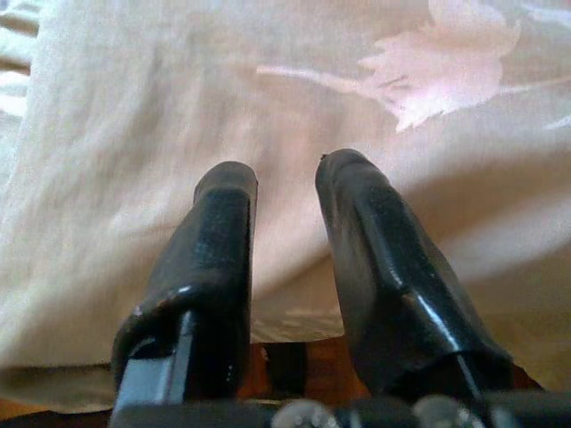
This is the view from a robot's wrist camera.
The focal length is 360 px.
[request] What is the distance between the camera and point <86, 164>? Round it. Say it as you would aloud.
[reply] five inches
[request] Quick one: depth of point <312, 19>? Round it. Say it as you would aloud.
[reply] six inches
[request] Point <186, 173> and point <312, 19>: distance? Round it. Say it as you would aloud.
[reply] three inches
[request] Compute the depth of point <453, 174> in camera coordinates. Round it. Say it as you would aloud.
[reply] five inches
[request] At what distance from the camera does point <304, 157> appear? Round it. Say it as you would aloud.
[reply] five inches
